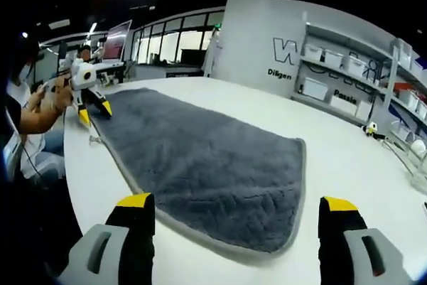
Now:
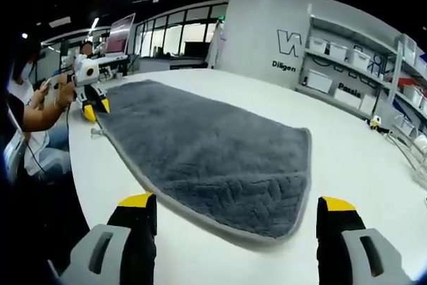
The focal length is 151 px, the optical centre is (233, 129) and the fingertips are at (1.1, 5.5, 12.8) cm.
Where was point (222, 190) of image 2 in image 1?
[215, 205]
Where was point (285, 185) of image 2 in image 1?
[279, 199]
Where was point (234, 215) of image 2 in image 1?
[228, 230]
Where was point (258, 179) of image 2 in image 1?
[252, 194]
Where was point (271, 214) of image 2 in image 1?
[265, 229]
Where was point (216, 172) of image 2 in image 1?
[210, 185]
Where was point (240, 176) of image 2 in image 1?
[234, 190]
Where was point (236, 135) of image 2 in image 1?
[230, 147]
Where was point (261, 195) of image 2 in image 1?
[254, 209]
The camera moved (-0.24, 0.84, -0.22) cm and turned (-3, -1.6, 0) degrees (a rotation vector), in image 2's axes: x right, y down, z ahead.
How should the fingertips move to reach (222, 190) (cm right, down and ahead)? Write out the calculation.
Match in image 1: (215, 205)
Lens distortion: small
Without the rotation = (215, 205) rotated by (3, 1.6, 0) degrees = (220, 195)
Disparity in y = 195 - 190 = 5 px, too small to triangulate
Depth ≈ 16.2 cm
Right of the camera ≈ -1.3 cm
Down from the camera ≈ 7.0 cm
From the fingertips = (right, down, depth) - fingertips = (-1.3, 7.0, 16.2) - (1.1, 5.5, 12.8) = (-2.4, 1.5, 3.4) cm
Between the fingers? no
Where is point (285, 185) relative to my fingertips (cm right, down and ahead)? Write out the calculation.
Match in image 1: (279, 199)
Lens distortion: too large to triangulate
Depth ≈ 18.3 cm
Right of the camera ≈ 6.9 cm
Down from the camera ≈ 7.4 cm
From the fingertips = (right, down, depth) - fingertips = (6.9, 7.4, 18.3) - (1.1, 5.5, 12.8) = (5.8, 1.9, 5.5) cm
Between the fingers? no
